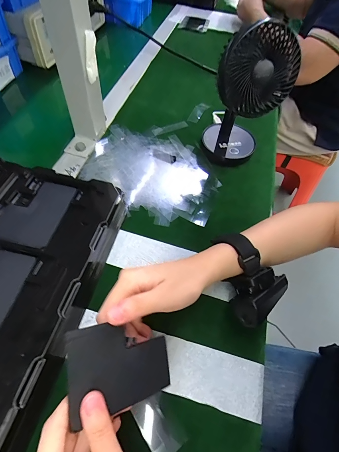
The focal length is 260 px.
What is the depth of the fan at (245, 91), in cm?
37.2
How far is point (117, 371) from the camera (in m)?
0.211
